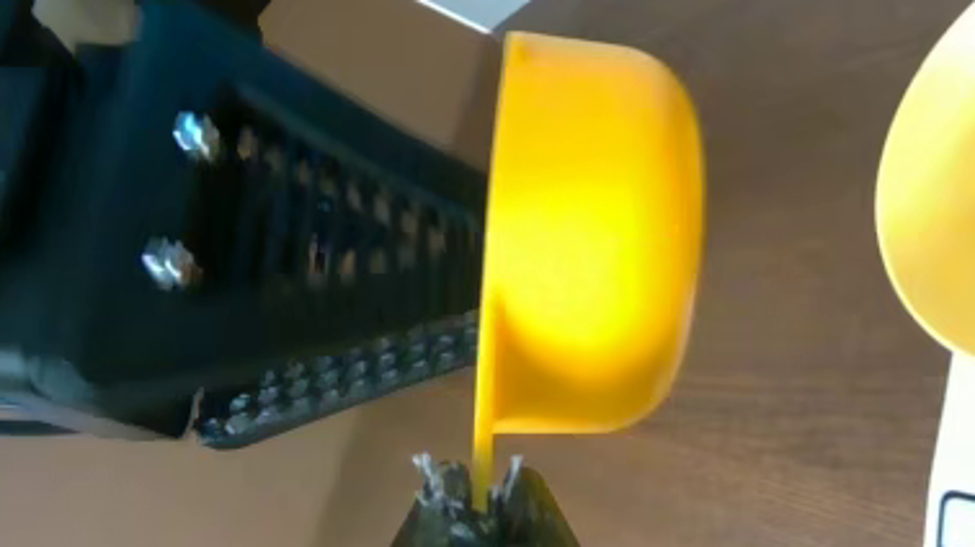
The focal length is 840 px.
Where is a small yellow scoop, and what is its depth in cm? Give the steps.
Pixel: (594, 171)
Edges: (580, 431), (607, 45)
Size in the image = sqrt((607 - 580)^2 + (431 - 45)^2) = 387 px
Actual size: about 4.9 cm
Distance from the camera = focal length * actual size / size in the image = 840 * 4.9 / 387 = 10.6 cm
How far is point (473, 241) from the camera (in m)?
0.14
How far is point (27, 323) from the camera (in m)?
0.12
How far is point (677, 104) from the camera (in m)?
0.10
